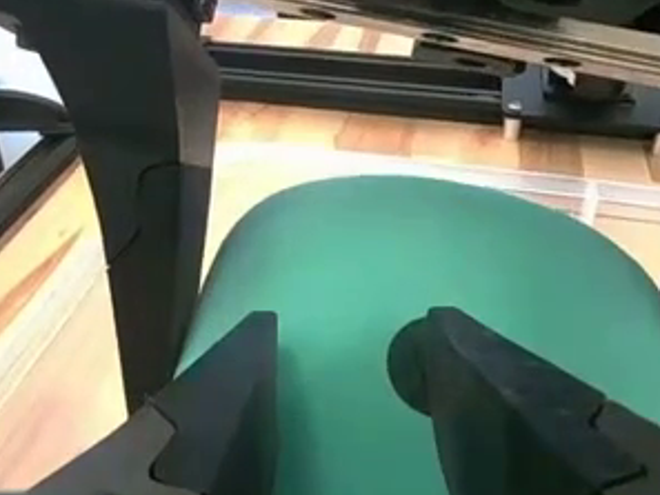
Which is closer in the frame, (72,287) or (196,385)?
(196,385)

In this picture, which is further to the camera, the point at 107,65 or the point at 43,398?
the point at 43,398

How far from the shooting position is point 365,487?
10.4 cm

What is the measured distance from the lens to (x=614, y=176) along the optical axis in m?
0.435

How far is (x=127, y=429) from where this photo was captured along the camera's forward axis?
0.068 metres

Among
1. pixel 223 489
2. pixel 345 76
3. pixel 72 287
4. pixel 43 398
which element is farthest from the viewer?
pixel 345 76

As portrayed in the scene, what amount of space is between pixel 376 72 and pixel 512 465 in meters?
0.458

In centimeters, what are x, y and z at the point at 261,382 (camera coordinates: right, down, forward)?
(-0.8, 1.6, 8.3)

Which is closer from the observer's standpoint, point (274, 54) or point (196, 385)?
point (196, 385)

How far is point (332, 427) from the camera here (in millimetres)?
106

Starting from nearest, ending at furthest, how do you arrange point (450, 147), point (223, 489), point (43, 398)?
point (223, 489), point (43, 398), point (450, 147)

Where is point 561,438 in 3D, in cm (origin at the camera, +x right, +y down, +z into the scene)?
(2.1, 1.8, 6.9)

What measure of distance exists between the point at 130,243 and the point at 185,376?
1.56 inches

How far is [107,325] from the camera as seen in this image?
34.0 centimetres

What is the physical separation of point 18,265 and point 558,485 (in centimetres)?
35.5

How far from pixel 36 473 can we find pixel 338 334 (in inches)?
8.63

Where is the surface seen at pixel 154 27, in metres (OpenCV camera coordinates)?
(-0.023, -0.029, 0.092)

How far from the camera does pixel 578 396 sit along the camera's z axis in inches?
3.08

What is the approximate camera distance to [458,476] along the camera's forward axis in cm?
9.3

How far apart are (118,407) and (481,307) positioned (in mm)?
230

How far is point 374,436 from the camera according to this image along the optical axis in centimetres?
10.6

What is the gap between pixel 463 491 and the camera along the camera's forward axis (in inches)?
3.61
